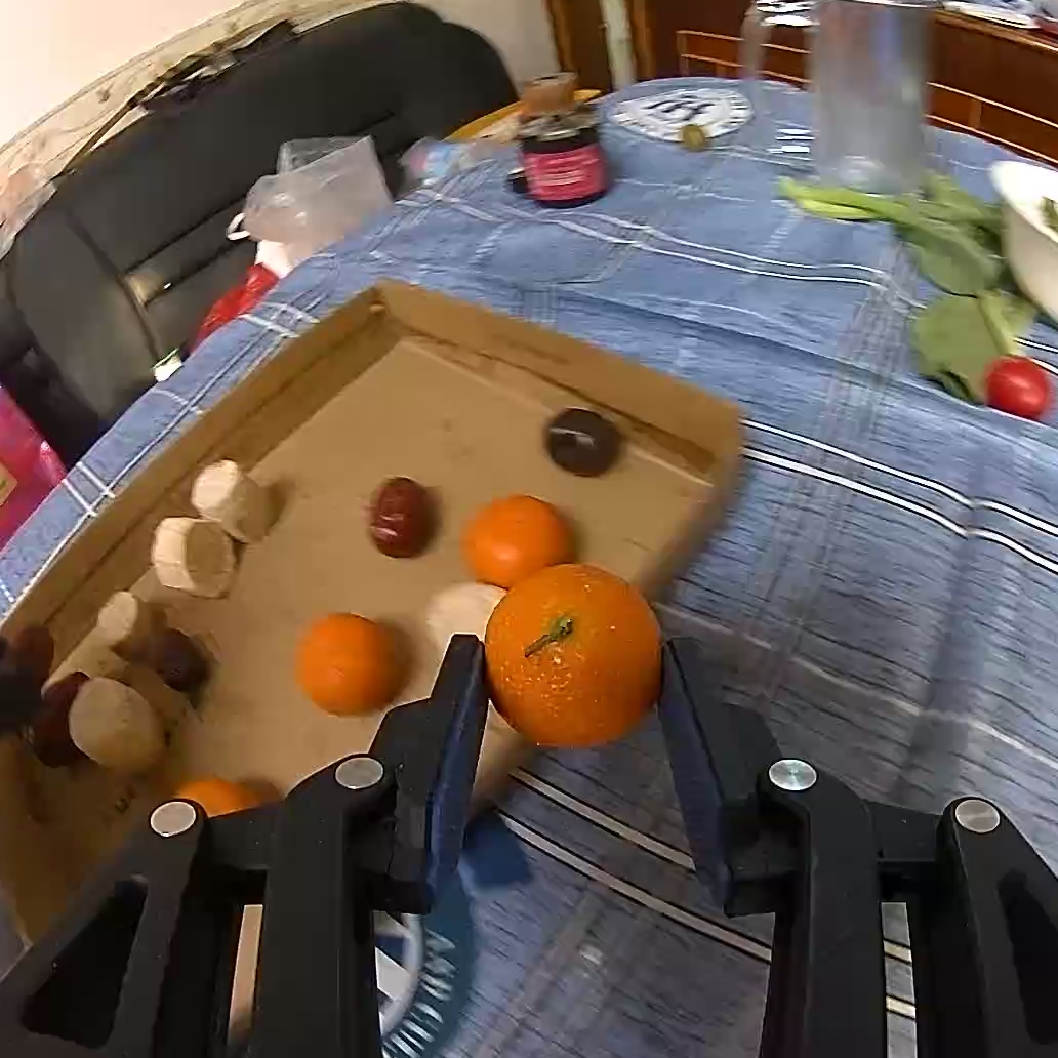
Given that the blue plaid cloth at x=930, y=584 won't move, must the orange at x=571, y=644 go left or right to reach it?
=> right
From the camera's view, to reach the orange at x=571, y=644, which way must the red tomato at x=1021, y=390 travel horizontally?
=> left
I'm curious, is the orange at x=571, y=644 wider than 1 cm?
=> yes
Is the orange at x=571, y=644 supposed to come closer to the camera or go farther from the camera to get to the white bowl at x=1049, y=274?
=> farther
What horizontal direction, left or right, takes the orange at x=571, y=644 to the white bowl at x=1049, y=274 in this picture?
=> right
Tell me whether the red tomato at x=1021, y=390 has to head closer to the camera or farther from the camera to reach the orange at x=571, y=644.
=> closer
Thinking about the blue plaid cloth at x=930, y=584, would the orange at x=571, y=644 need to go farther away from the camera or closer to the camera to end up in the same spot?
=> farther
